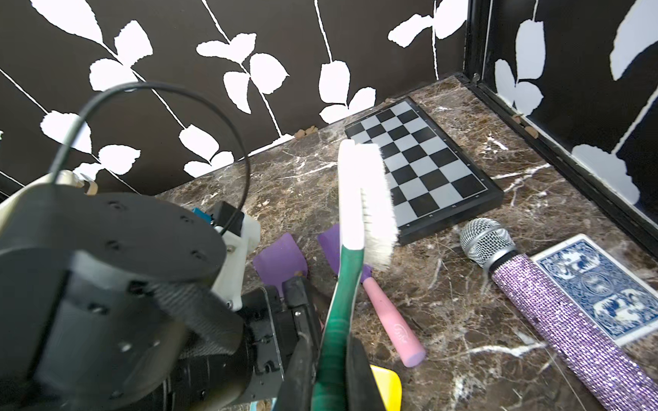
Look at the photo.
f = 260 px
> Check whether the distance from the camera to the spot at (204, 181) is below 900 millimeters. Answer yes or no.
yes
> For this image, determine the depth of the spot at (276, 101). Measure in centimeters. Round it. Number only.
59
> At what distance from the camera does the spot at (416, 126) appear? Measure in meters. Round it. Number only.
0.46
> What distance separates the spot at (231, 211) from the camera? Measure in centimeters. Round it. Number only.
24
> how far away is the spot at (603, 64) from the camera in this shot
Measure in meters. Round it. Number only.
0.33
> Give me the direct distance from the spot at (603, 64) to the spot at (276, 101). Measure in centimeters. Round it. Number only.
54
